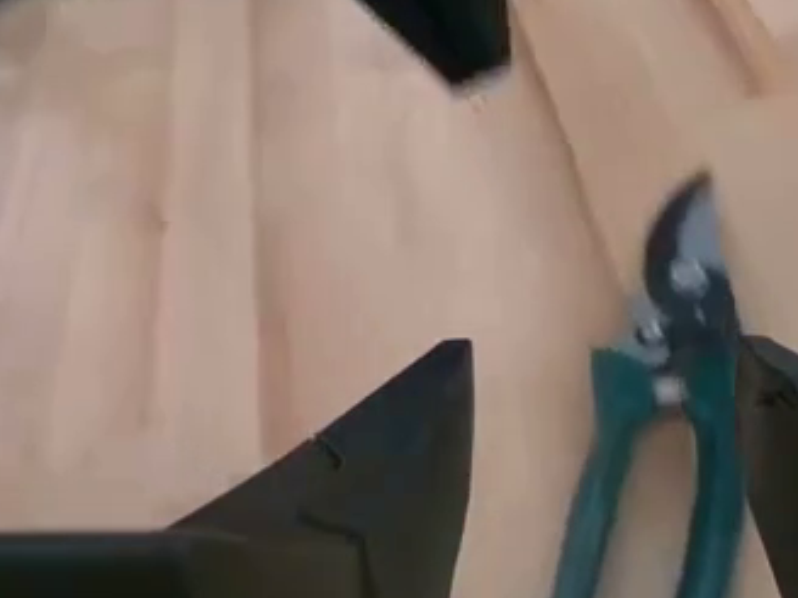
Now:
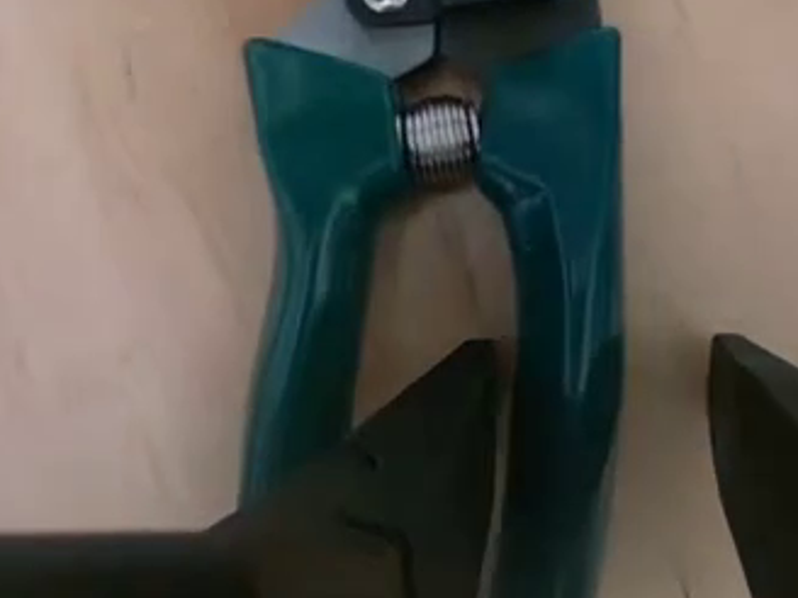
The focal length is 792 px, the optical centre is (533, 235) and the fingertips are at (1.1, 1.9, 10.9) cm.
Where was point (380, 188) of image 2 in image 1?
[639, 417]
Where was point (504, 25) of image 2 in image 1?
[699, 344]
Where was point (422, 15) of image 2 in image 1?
[665, 343]
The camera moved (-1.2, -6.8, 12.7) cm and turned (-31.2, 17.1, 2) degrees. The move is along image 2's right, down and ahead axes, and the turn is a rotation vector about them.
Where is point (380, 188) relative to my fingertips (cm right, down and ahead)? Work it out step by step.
Match in image 1: (639, 417)
Lens distortion: small
Without the rotation = (639, 417) rotated by (31.2, -17.1, -2) degrees = (393, -30)
Disparity in y = -30 - 188 = -218 px
Pixels from centre = -30 - 235 = -265 px
Depth = (focal length * move down - pixels from centre * move ahead) / disparity = (792 * (-6.8) - (-265) * 12.7) / (-218) = (-5385.6 - (-3365.5)) / (-218) = -2020.1 / (-218) = 9.3 cm
Right of the camera = (x - centre x) * depth / focal length = (380 - 533) * 9.3 / 792 = -1.8 cm
Down from the camera = (y - centre y) * depth / focal length = (188 - 235) * 9.3 / 792 = -0.6 cm
From the fingertips = (right, down, depth) - fingertips = (-1.8, -0.6, 9.3) - (1.1, 1.9, 10.9) = (-2.9, -2.5, -1.6) cm
Between the fingers? no
